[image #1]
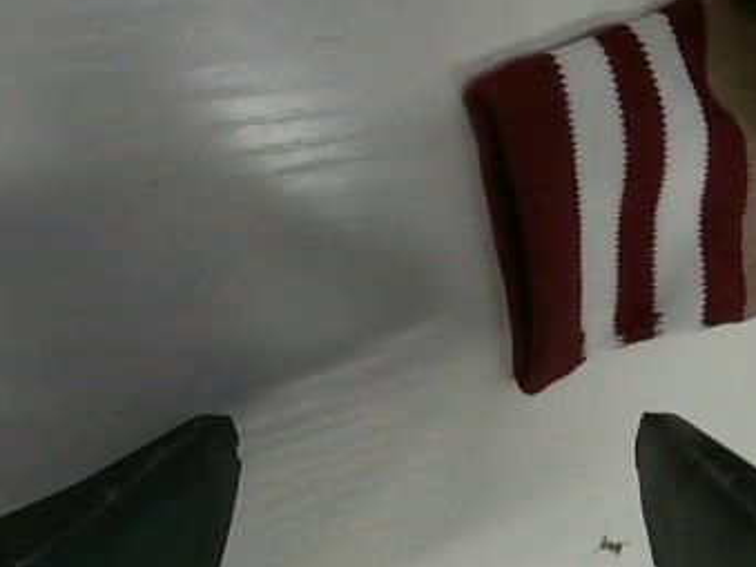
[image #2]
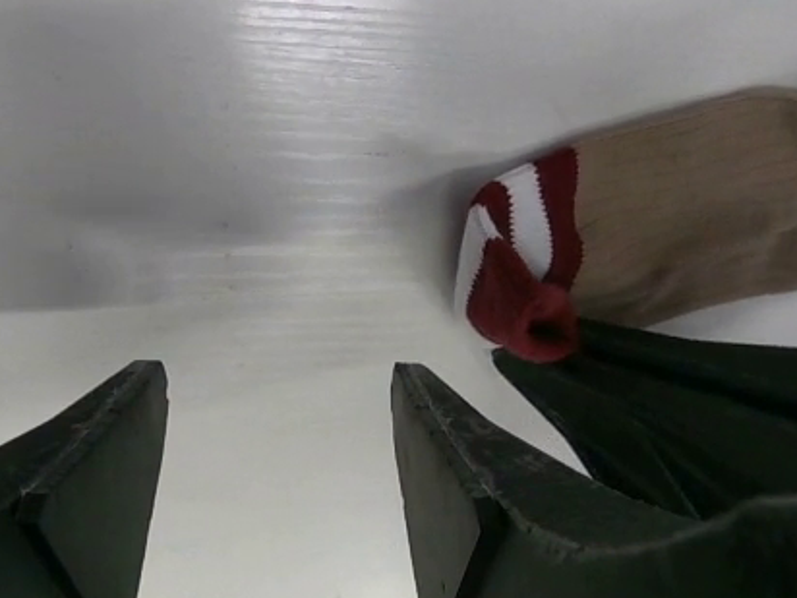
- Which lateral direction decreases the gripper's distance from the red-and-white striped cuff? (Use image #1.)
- Right.
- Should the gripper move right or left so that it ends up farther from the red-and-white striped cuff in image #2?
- Left.
